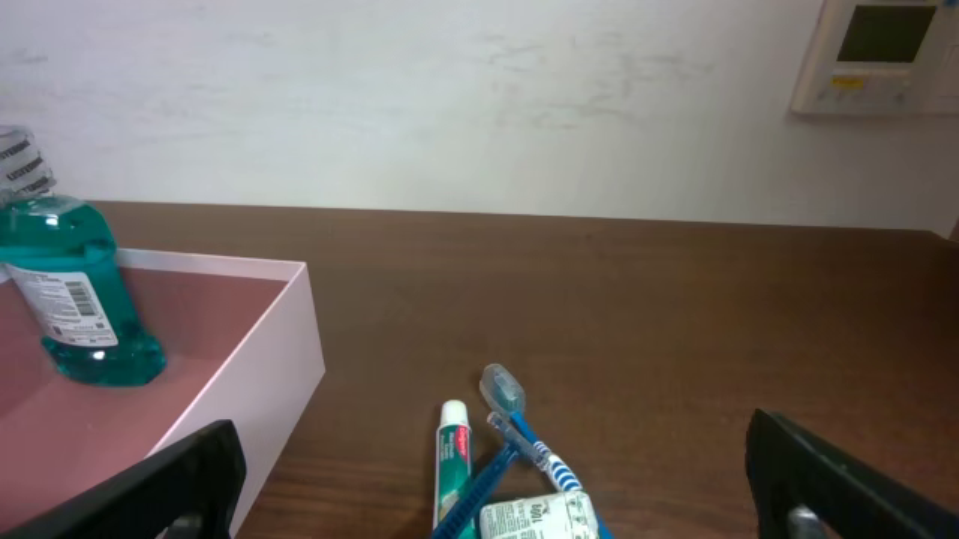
> sideways offset the toothpaste tube at <454, 451> vs gripper
(in millimeters)
Roughly 12 millimetres left.
> In the image seen by the wrist camera, must the arm shift upward or downward to aim at the toothpaste tube at <454, 451>?
In the picture, down.
> how far sideways is the teal bottle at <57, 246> from the tool tip
(in millimeters)
Roughly 242 millimetres left for the teal bottle.
> Is the blue toothbrush at <501, 390> less than 100 millimetres from the gripper's fingertips?
no
> Would a 100 millimetres advance of the TCP along its approach vector fall short of the toothpaste tube at <454, 451>?
yes
